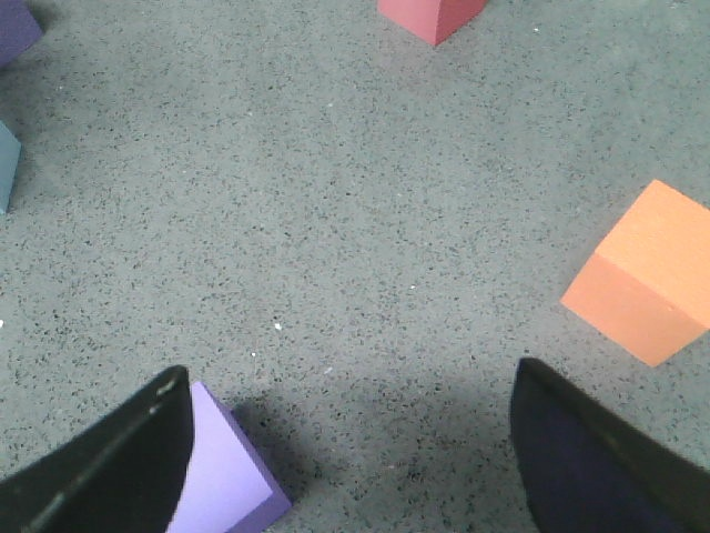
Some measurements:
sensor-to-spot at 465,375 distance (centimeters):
30.5
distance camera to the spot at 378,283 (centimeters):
33.3
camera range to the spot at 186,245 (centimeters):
34.9
